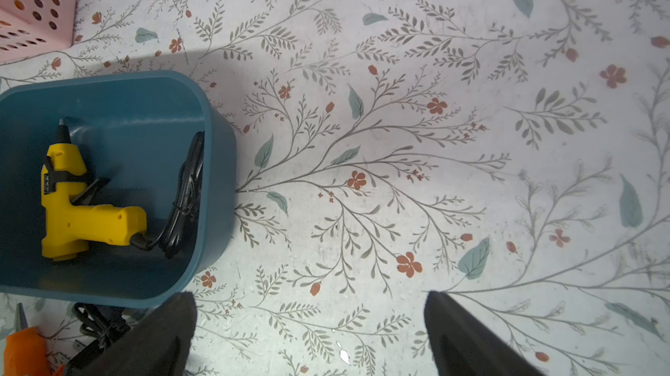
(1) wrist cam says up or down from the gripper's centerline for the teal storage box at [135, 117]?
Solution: Go up.
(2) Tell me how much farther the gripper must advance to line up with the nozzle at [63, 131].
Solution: Approximately 188mm.
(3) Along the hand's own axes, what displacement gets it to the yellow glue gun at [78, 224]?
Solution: Move the gripper 218mm left, 61mm down and 121mm forward.
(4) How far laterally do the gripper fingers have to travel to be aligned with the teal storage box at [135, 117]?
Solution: Probably 194mm left.
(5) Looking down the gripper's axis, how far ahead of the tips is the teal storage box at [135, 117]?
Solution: Looks like 204mm.
